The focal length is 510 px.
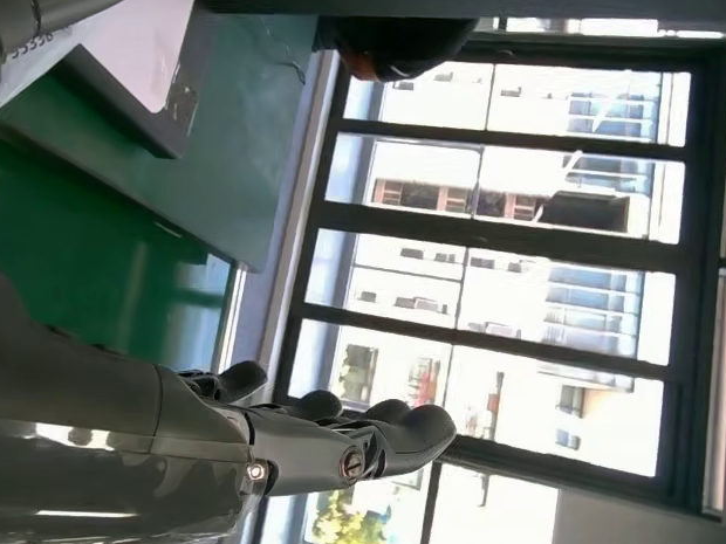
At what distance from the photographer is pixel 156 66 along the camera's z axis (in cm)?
36.1

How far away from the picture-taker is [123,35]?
32.3 cm

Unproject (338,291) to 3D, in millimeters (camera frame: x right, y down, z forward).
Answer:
(-164, 131, 3321)

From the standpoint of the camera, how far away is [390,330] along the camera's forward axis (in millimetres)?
3244

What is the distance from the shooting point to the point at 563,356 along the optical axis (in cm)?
303.9

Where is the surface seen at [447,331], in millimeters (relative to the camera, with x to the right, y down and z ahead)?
(518, 371, 3183)

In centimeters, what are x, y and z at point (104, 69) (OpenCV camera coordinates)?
(-16.6, -13.1, 31.1)

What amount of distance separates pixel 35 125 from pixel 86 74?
46 mm

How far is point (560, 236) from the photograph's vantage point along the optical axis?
3.197m

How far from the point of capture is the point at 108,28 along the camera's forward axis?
30.8cm

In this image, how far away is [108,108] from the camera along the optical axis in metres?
0.337

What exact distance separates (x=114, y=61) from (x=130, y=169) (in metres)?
0.099

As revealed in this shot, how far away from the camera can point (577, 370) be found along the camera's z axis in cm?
301.3

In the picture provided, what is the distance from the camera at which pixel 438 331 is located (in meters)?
3.191
